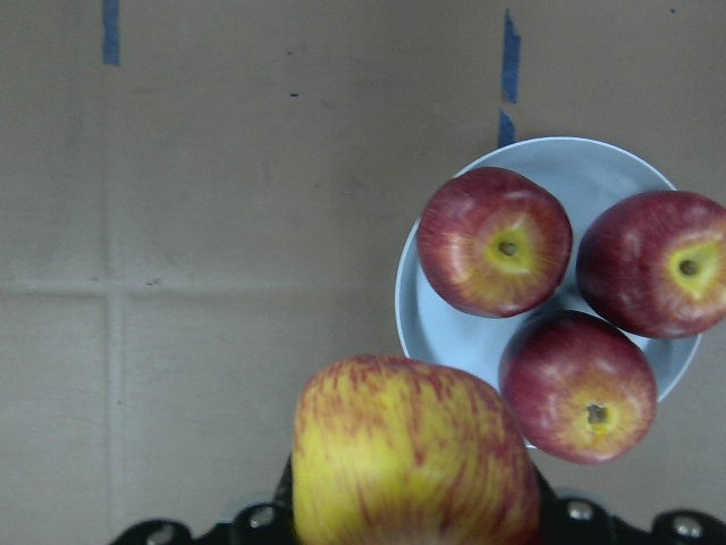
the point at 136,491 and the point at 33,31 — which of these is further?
the point at 136,491

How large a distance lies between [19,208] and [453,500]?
319 millimetres

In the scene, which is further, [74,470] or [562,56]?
[74,470]

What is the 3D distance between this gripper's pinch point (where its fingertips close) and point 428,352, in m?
0.160

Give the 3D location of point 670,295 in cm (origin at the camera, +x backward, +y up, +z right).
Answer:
(-24.9, -1.0, 14.5)

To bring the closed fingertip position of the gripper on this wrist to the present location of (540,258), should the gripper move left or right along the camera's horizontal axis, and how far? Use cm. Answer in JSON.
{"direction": "right", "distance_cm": 7.1}

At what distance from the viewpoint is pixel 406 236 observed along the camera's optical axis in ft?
1.043

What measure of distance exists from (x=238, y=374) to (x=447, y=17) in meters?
0.246

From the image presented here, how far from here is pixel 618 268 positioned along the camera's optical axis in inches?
10.15

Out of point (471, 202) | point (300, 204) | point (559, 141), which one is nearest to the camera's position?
point (471, 202)

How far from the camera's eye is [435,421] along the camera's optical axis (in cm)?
11.0

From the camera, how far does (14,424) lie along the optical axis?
0.330 metres

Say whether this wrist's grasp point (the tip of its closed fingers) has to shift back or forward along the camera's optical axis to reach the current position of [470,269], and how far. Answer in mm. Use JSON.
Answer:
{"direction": "forward", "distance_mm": 87}

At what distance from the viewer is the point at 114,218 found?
0.315 meters

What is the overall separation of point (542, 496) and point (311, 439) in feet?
0.178

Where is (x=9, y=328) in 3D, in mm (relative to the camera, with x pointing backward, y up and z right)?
(-323, -33, -218)

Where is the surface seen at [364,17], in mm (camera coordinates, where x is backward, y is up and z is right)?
(-303, 148, 0)

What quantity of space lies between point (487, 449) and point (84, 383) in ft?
0.976

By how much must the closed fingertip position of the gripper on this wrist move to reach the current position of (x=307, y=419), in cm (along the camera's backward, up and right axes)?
(4.0, 2.5, -2.5)

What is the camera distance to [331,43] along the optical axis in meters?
0.304

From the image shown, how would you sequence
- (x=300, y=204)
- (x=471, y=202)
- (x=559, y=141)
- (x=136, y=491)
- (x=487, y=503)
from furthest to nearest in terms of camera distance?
(x=136, y=491) → (x=300, y=204) → (x=559, y=141) → (x=471, y=202) → (x=487, y=503)

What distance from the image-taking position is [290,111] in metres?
0.309

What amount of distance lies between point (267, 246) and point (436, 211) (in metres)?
0.113

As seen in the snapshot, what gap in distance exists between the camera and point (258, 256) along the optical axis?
0.319 m

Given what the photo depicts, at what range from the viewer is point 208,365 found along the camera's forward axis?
32.7 centimetres

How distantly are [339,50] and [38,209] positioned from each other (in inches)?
7.99

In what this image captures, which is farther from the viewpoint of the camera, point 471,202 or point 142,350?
point 142,350
